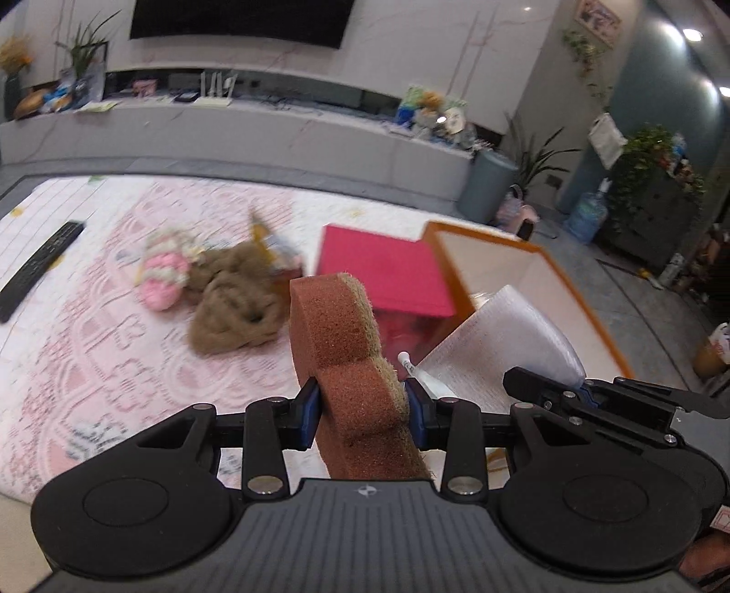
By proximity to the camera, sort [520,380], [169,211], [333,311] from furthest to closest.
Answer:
[169,211] > [520,380] > [333,311]

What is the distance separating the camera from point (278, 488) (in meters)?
0.060

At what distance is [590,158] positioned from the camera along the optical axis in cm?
202.6

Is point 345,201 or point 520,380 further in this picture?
point 345,201

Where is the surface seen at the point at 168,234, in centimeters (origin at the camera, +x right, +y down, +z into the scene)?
(-21.5, -7.8, 31.7)

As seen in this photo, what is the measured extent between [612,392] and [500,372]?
73 mm

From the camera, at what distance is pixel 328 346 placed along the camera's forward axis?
130 mm

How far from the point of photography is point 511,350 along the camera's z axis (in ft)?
0.636

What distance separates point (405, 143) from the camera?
1.643m

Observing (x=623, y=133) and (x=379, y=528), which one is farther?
(x=623, y=133)

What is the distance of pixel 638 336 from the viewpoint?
1.495 metres

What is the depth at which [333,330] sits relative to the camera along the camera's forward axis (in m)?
0.132

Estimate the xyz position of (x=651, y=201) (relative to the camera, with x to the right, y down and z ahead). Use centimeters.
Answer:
(233.3, -86.4, 196.0)

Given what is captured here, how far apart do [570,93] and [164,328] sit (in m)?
2.557

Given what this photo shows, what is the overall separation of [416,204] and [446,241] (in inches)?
55.57

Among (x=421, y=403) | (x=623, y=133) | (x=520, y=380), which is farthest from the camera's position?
(x=623, y=133)

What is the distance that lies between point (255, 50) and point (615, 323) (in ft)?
7.938

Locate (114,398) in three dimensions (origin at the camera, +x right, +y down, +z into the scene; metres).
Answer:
(-0.238, 0.087, 0.247)

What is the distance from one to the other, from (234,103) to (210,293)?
157.2 centimetres

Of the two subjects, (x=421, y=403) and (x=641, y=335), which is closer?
(x=421, y=403)

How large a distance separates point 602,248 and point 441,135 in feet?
5.849

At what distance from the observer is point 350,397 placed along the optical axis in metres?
0.120

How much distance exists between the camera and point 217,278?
333mm
